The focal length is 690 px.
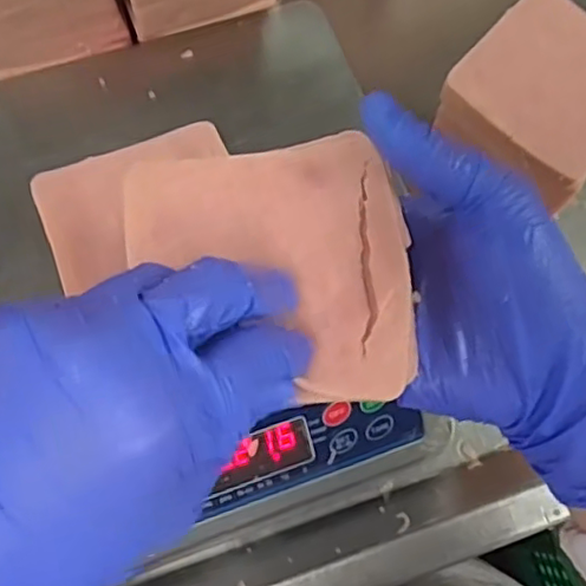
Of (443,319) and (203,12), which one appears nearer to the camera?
(443,319)

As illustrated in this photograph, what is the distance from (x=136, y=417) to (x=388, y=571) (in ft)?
0.994

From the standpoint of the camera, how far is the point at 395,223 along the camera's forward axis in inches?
8.93

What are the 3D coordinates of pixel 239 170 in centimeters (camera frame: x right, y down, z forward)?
(-1.9, -4.2, 24.1)

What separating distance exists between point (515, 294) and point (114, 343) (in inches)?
5.06

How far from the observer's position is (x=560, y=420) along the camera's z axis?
23.4 centimetres

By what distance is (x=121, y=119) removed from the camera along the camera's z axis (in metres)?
0.363

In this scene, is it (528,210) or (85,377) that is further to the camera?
(528,210)

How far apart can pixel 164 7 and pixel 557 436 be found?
1.050ft

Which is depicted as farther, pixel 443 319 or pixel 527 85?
pixel 527 85

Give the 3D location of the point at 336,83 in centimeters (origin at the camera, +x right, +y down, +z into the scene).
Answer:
(2.3, -11.3, 37.8)

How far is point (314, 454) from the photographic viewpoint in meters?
0.383

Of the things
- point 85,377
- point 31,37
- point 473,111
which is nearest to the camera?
point 85,377

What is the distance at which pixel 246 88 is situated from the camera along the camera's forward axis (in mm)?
376

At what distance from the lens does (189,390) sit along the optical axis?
15.6 cm

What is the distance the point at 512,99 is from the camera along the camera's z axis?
1.209 ft

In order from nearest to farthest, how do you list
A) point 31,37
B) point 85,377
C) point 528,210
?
point 85,377, point 528,210, point 31,37

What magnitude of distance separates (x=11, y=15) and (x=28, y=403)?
0.314 m

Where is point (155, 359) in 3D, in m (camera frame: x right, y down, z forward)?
(-0.031, 0.015, 0.155)

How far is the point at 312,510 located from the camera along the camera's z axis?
1.423 ft

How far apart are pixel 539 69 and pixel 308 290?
22.4 centimetres

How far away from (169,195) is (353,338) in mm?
80

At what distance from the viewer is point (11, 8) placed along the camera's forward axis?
0.385 m
